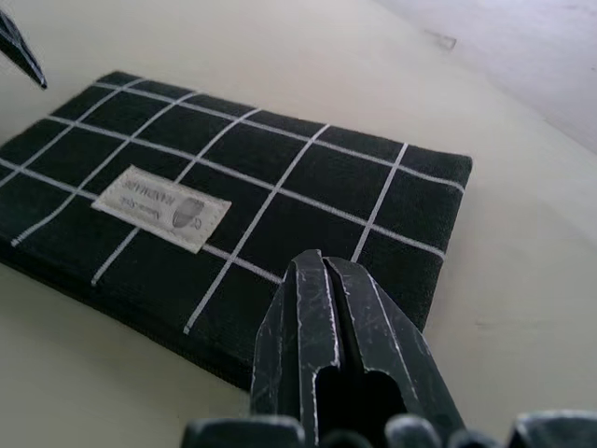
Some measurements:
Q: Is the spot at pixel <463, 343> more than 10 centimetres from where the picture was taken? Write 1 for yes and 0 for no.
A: 1
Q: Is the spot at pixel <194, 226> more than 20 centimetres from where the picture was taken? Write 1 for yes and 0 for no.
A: 0
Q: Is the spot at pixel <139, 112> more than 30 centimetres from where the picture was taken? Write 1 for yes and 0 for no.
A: 0
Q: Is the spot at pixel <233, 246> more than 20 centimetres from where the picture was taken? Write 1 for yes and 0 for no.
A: 0
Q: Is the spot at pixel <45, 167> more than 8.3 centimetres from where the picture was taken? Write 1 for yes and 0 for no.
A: 1
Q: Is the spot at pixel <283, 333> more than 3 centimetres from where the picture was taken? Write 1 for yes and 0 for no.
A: 1
